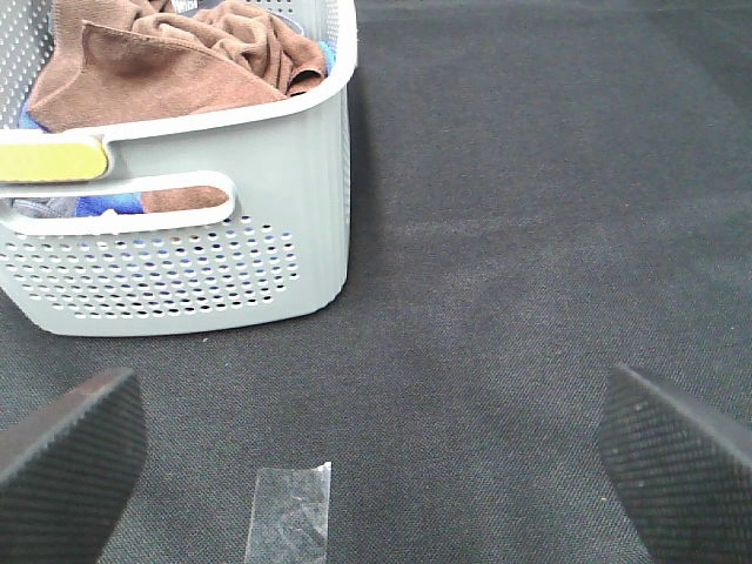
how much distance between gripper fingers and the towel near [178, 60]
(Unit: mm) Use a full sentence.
The gap from the gripper tips to the towel near [178, 60] is around 414 mm.
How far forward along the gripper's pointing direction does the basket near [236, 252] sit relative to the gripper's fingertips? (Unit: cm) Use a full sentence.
Depth-wise, along the approach, the basket near [236, 252] lies in front of the fingers by 22.2 cm.
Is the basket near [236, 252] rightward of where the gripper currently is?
No.
